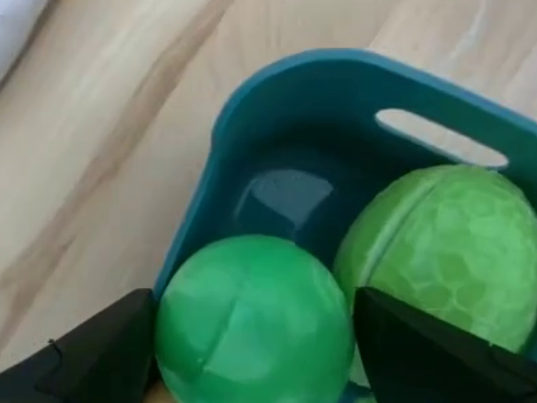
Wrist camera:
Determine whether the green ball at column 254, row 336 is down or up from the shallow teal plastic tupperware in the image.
Down
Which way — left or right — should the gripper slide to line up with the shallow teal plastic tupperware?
Right
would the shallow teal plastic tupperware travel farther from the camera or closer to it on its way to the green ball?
Closer
